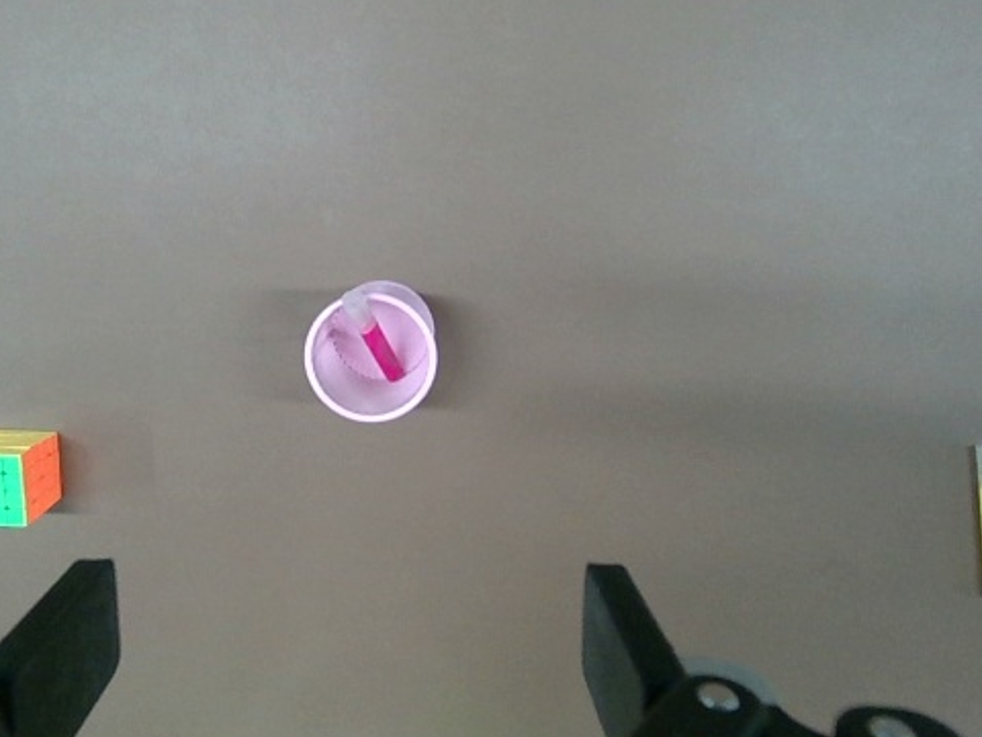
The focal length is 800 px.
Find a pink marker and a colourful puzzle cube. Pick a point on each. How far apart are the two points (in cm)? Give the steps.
Pink marker: pixel (356, 306), depth ≈ 52.8 cm
Colourful puzzle cube: pixel (7, 480), depth ≈ 61.0 cm
Offset across the image ≈ 30.6 cm
Depth offset = 61.0 - 52.8 = 8.2 cm
Total distance = √(offset across the image² + depth offset²) = √(30.6² + 8.2²) = 31.7 cm
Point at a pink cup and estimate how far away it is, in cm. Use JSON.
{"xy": [346, 381], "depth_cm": 59.8}
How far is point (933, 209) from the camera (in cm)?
59.4
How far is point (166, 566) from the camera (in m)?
0.676
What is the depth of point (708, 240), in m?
0.607
